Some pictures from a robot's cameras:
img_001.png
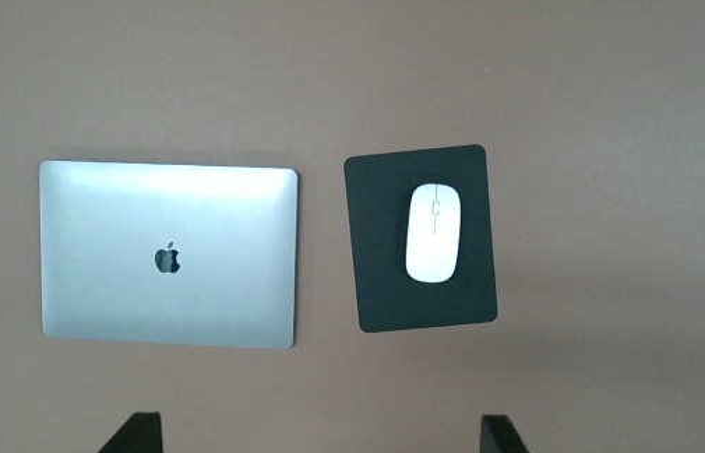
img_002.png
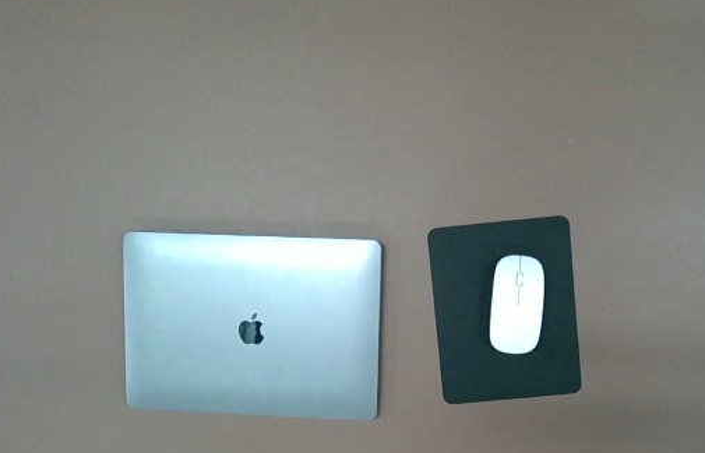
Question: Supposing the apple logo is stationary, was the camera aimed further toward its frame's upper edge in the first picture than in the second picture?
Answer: no

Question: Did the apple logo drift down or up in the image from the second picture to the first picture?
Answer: up

